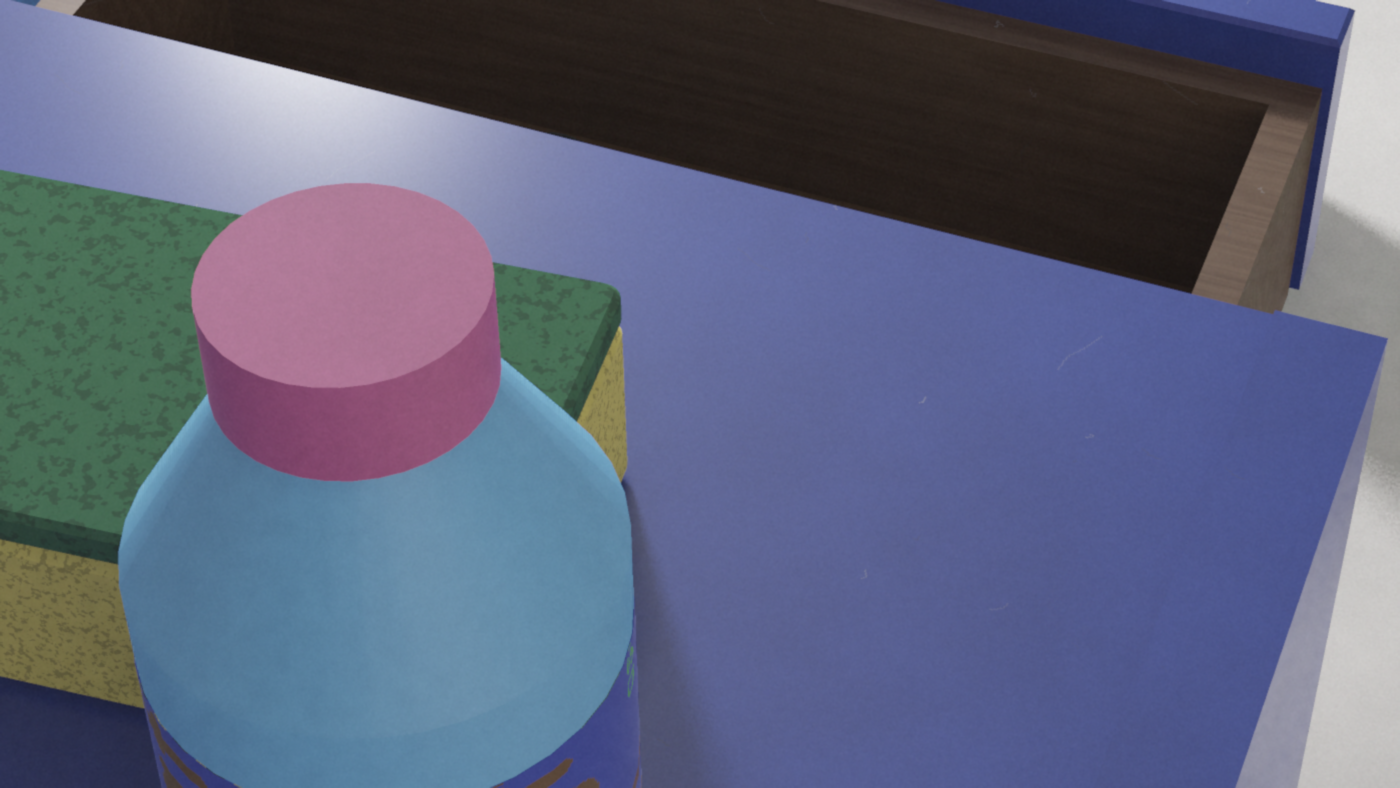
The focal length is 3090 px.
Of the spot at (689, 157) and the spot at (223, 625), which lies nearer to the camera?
The spot at (223, 625).
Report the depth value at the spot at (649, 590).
Approximately 0.442 metres.
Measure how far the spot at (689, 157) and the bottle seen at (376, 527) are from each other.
Approximately 0.328 metres.
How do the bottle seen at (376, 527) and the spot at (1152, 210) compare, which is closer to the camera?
The bottle seen at (376, 527).
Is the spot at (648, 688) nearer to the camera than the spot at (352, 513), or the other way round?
The spot at (352, 513).
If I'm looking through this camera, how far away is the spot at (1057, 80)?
Approximately 0.580 metres.
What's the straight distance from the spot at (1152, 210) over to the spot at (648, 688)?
Approximately 0.204 metres.
